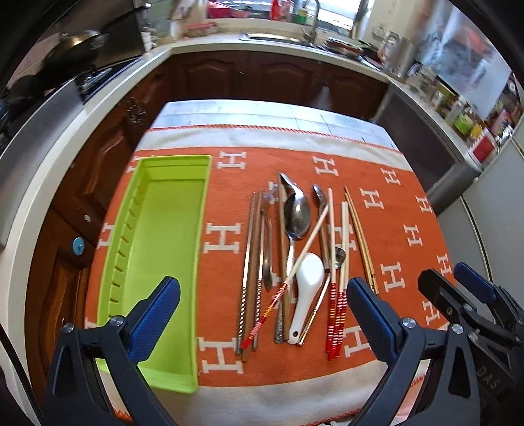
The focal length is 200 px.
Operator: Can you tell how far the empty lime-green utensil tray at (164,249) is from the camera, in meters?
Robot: 0.245 meters.
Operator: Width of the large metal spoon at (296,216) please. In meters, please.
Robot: 0.038 meters.
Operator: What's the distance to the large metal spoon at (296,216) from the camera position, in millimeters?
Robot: 273 millimeters.
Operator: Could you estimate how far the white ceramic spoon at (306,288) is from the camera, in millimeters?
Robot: 227 millimeters.
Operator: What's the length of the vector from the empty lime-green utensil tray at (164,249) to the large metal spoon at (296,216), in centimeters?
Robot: 18.4 centimeters.
